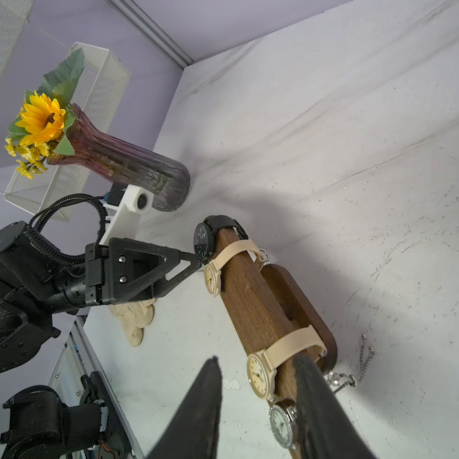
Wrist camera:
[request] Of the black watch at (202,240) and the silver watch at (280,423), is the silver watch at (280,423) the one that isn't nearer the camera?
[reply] No.
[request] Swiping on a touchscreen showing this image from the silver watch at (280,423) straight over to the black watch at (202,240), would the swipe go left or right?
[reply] Left.
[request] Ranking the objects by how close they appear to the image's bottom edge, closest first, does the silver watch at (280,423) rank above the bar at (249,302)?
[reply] Yes.
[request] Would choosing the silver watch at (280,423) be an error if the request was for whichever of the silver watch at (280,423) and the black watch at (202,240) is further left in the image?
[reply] Yes.
